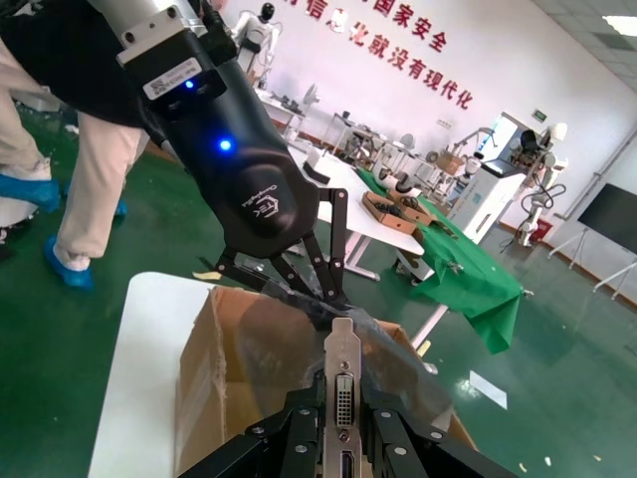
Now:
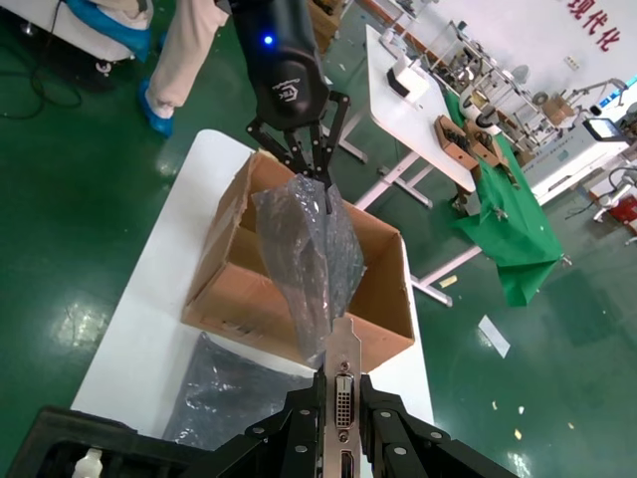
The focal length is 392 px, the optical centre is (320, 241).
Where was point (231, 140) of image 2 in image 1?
[173, 279]
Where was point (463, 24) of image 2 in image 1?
[346, 113]
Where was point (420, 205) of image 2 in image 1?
[368, 281]
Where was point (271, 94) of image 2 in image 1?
[241, 213]
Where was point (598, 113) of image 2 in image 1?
[481, 156]
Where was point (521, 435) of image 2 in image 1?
out of view
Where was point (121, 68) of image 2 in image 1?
[20, 231]
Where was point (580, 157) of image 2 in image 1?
[491, 195]
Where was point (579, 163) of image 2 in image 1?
[493, 201]
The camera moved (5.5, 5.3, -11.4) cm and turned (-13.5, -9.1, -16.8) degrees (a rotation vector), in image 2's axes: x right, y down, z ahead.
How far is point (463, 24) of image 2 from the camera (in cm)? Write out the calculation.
In image 1: (346, 113)
Lens distortion: small
Without the rotation = (346, 113) rotated by (13.5, 9.1, 16.8) degrees = (472, 20)
Disparity in x = 472 − 463 = 9 px, too small to triangulate
Depth by eye ≈ 502.0 cm
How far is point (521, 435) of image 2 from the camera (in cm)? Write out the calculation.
In image 1: out of view, so can't triangulate
Depth by eye ≈ 208.1 cm
